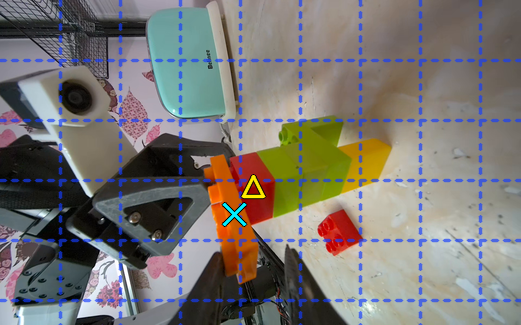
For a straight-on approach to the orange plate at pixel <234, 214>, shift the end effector 0.010 m left and 0.026 m up.
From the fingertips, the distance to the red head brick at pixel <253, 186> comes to 0.036 m.
